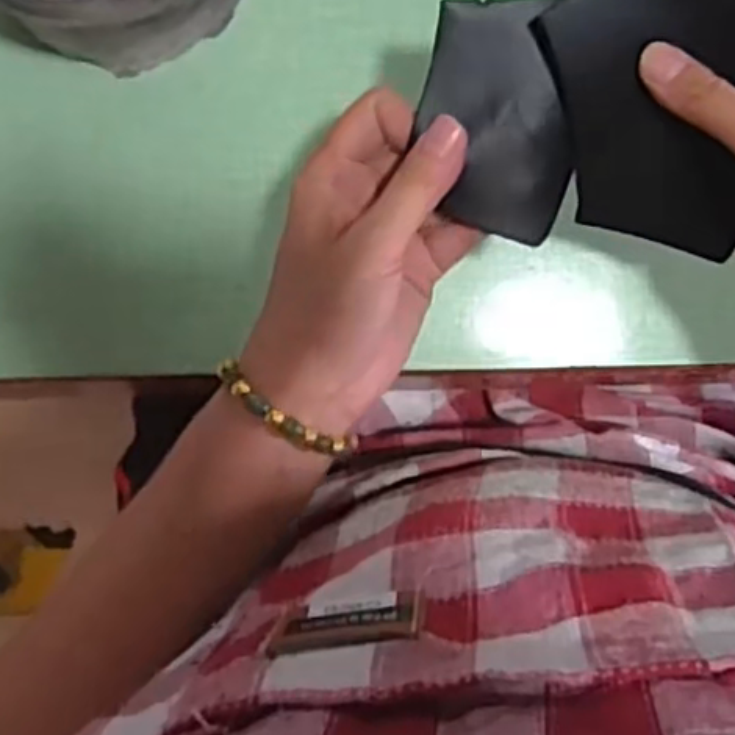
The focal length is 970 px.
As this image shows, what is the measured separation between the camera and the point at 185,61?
453mm

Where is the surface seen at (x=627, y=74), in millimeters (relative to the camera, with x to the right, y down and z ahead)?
(96, -108, 341)

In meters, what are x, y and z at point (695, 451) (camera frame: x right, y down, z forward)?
(0.156, 0.039, 0.457)

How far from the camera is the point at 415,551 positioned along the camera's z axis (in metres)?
0.324

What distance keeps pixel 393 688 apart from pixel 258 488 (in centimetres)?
12.9

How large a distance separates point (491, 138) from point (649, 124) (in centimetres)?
5.9

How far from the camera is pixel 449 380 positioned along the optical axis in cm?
50.3

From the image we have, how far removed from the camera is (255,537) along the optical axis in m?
0.376

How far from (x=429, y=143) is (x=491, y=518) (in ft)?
0.445

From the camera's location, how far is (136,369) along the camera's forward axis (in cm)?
45.8

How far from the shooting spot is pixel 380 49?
45.5 cm

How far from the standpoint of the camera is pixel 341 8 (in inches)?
17.85

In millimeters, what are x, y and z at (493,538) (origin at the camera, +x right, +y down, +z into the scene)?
(41, 54, 320)

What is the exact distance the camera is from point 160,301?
459mm

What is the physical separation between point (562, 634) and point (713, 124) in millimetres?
182

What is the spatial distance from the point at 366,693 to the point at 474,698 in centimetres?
2.7

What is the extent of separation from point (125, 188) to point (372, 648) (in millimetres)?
272

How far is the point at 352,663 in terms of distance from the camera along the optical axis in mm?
263
